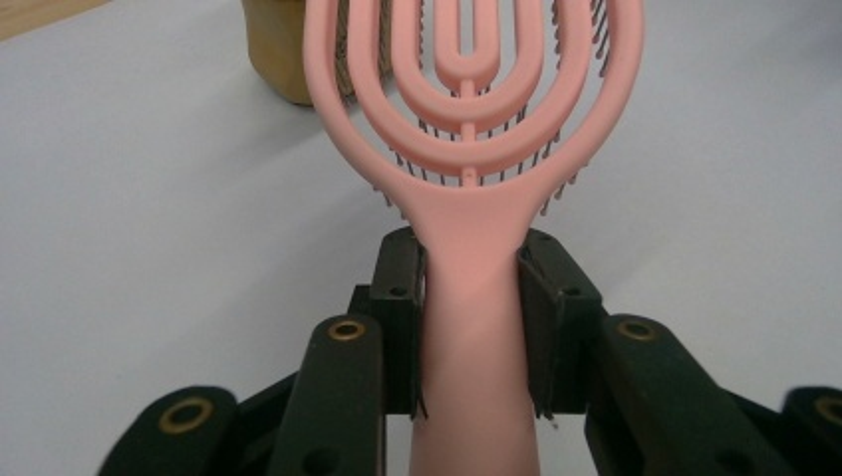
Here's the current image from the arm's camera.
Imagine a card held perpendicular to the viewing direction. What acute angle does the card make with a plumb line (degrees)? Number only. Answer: 61
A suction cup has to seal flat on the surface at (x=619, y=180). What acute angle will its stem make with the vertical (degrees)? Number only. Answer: 0
